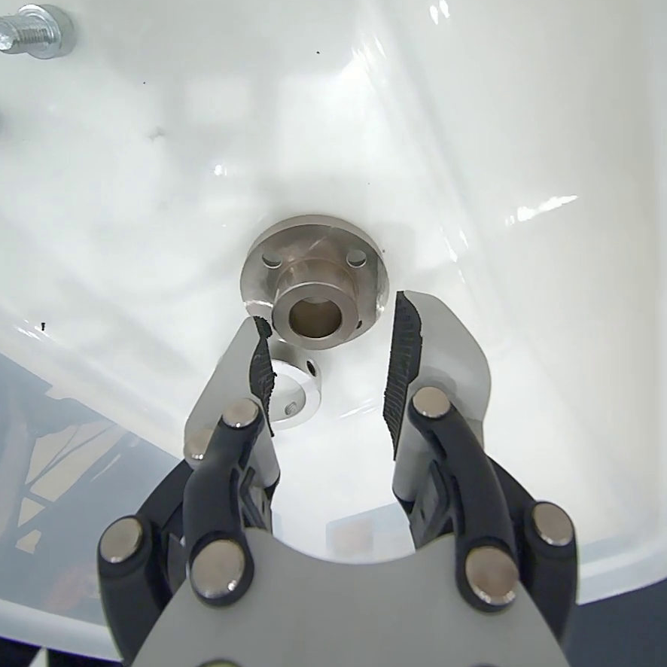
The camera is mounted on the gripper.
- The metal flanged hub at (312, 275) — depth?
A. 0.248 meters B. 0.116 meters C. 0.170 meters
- B. 0.116 meters
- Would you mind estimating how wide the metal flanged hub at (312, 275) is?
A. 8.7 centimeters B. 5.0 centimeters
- B. 5.0 centimeters
